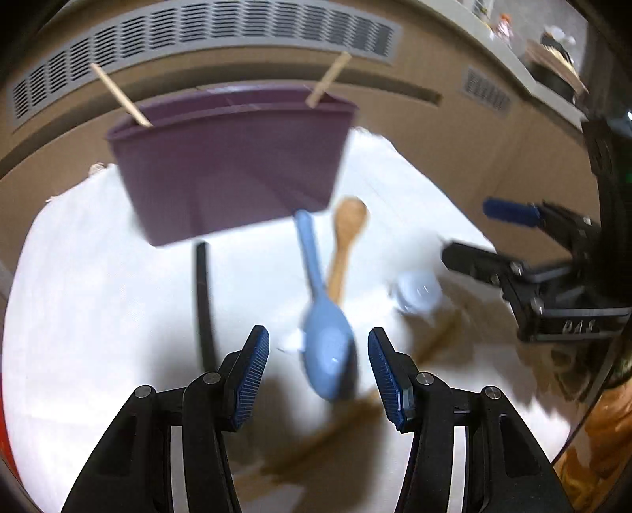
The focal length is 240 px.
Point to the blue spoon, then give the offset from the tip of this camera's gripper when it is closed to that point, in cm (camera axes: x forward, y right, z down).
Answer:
(325, 347), offset (0.7, 0.5, 1.3)

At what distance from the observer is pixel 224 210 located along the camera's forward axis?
179 millimetres

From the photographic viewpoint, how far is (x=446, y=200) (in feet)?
0.98

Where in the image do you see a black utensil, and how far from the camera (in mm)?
(203,299), 155 mm

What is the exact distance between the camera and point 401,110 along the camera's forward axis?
360mm

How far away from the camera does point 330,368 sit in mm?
133

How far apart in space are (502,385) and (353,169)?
29.6 centimetres

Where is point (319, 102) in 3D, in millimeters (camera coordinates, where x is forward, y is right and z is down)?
(195, 2, -158)

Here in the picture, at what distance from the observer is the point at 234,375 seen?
0.07 metres

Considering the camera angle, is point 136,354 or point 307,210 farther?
point 307,210

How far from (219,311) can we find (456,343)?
184 millimetres

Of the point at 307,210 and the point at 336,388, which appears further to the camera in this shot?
the point at 307,210

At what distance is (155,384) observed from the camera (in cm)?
11.5

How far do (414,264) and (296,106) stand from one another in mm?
165

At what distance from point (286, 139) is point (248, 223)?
81mm

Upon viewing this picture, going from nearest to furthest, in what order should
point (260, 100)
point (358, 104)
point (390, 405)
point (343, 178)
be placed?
point (390, 405)
point (260, 100)
point (343, 178)
point (358, 104)

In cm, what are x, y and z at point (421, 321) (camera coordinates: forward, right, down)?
(17.6, 8.2, 4.3)

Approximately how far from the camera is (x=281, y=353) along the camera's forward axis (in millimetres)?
145

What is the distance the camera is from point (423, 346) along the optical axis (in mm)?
162
